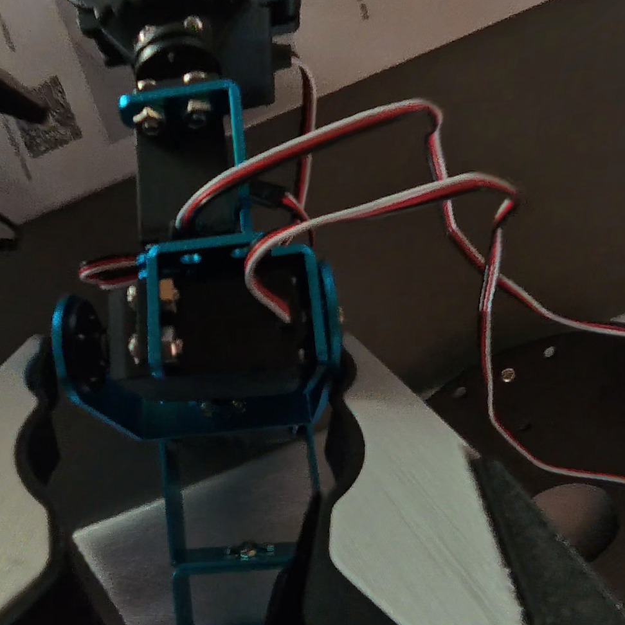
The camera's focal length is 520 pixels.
Q: Please tell me whether pixel 158,34 or pixel 467,399 is farther from the camera.
A: Pixel 467,399
Q: Say the depth of pixel 175,420. I need it in m.
A: 0.137 m
Q: What depth does the camera see pixel 199,487 at, in m?
A: 0.207 m
